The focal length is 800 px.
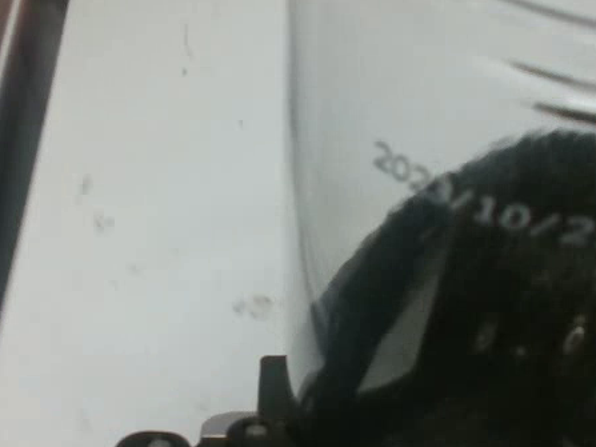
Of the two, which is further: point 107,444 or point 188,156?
point 188,156

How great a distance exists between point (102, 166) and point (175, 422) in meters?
0.185

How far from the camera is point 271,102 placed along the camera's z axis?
471 mm

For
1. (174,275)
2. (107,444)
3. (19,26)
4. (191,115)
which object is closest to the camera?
(107,444)

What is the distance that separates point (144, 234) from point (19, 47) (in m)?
0.413

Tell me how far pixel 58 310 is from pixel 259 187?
130 mm

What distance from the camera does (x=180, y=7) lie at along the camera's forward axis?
0.553m

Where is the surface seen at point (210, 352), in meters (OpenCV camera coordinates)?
(-0.043, 0.063, 0.389)

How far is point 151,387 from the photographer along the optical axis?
1.280 ft

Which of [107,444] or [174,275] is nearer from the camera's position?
[107,444]

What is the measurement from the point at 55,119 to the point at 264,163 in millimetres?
172

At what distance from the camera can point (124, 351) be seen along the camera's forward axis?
408 millimetres

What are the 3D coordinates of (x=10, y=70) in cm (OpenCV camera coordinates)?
(-26.6, -14.2, 74.7)

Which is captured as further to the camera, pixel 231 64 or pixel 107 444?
pixel 231 64

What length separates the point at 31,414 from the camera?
407 mm

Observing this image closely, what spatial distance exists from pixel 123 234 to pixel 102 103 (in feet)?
0.376

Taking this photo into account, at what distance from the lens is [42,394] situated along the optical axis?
0.412 m

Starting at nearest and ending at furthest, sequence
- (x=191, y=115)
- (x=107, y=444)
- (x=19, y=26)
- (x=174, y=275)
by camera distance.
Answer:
(x=107, y=444)
(x=174, y=275)
(x=191, y=115)
(x=19, y=26)

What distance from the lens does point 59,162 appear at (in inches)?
20.05

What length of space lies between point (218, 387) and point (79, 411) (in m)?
0.076

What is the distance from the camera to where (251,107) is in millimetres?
474

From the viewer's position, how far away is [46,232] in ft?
1.568

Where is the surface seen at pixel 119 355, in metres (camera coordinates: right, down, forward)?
(-0.091, 0.068, 0.408)
